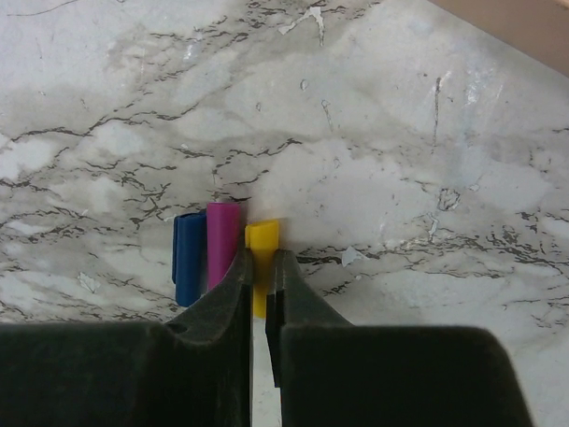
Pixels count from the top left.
[request] How much is the distance from the spot at pixel (x=83, y=234) to the spot at pixel (x=115, y=160)? Use metres. Leave out the unit.
[reply] 0.04
[request] Depth estimate for the spot at pixel (x=115, y=160), please. Use metres. Leave out the unit.
[reply] 0.15
[request] Along the viewing direction, how far away is the spot at pixel (x=83, y=234)? Use metres. Leave out the unit.
[reply] 0.16
[request] I want to know how far the spot at pixel (x=435, y=231) is from the camera. Use metres. Leave out the unit.
[reply] 0.14
[request] Quick sanity check: the spot at pixel (x=44, y=193) more than 0.3 m out from the camera? (Y/N)
[reply] N
[request] How far away does the spot at pixel (x=455, y=78) sit from the point where this was shot? Use metres. Leave out the unit.
[reply] 0.13
[request] Say the depth of the spot at pixel (x=495, y=78). Use metres. Leave out the unit.
[reply] 0.12
